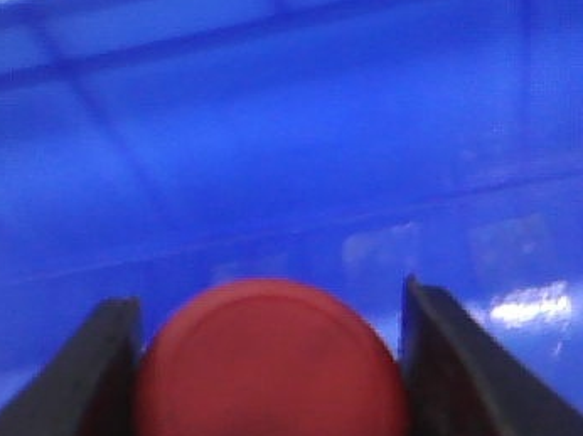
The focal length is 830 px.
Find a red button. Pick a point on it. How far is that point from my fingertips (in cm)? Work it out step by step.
Where the fingertips would meet: pixel (277, 356), depth ≈ 11.7 cm
Red button: pixel (270, 413), depth ≈ 10.4 cm
Ahead = object depth - fingertip depth = 10.4 - 11.7 = -1.3 cm
Right of the fingertips ≈ -0.1 cm
Down from the fingertips ≈ 0.4 cm
Total distance = √(ahead² + right² + down²) = √((-1.3)² + (-0.1)² + 0.4²) = 1.4 cm
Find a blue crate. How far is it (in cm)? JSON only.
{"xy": [494, 71], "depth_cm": 27.5}
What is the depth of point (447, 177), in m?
0.33
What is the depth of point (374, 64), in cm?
26.7
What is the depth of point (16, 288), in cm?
36.2
